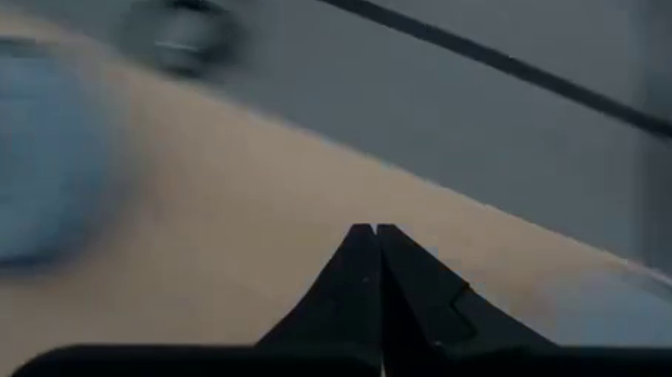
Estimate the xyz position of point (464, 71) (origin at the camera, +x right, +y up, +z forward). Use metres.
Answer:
(0.404, 0.370, 1.519)

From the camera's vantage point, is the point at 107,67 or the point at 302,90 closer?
the point at 107,67

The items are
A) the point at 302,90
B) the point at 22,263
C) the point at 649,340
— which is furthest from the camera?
the point at 302,90

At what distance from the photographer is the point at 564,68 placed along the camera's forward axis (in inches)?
62.65

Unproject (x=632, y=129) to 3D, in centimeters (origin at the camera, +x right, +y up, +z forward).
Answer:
(95.2, 19.1, 155.8)

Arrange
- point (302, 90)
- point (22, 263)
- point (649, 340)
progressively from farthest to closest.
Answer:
point (302, 90), point (649, 340), point (22, 263)

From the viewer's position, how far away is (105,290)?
0.178m

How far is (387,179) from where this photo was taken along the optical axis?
216 millimetres

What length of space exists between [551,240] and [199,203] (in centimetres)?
15.4

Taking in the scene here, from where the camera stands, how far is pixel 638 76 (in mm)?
1635

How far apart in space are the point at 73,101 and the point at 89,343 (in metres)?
0.095

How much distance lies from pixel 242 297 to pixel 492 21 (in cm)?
165.2

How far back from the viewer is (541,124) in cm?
149.8

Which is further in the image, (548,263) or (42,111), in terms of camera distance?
(548,263)

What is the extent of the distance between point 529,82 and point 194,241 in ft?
5.129

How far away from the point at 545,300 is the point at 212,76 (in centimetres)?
127.4

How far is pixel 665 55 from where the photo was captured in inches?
66.86

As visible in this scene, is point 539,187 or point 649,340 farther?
point 539,187

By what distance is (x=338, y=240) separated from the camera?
0.201 metres

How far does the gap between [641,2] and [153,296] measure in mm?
2141

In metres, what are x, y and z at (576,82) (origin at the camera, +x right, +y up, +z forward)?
(0.786, 0.350, 1.579)

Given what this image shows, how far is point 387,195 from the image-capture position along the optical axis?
0.213 metres

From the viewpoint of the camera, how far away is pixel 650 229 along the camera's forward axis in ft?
4.688
